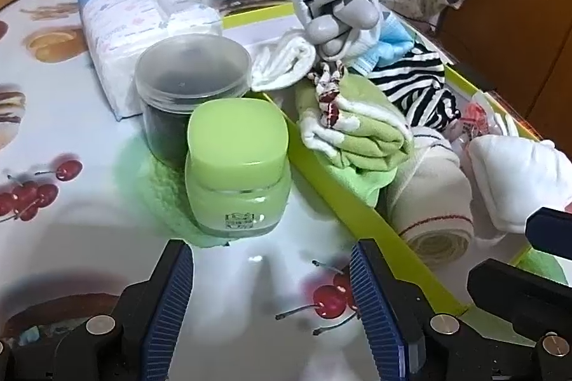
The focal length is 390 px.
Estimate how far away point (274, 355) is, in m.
0.165
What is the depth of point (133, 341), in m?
0.073
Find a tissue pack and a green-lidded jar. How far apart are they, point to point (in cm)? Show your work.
Tissue pack: pixel (123, 21), depth ≈ 23.7 cm
Green-lidded jar: pixel (236, 164), depth ≈ 17.0 cm
Gap in the image plane ≈ 12.3 cm
Depth gap = 23.7 − 17.0 = 6.7 cm
Distance = √(gap in the image plane² + depth gap²) = √(12.3² + 6.7²) = 14.0 cm
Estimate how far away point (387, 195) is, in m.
0.195
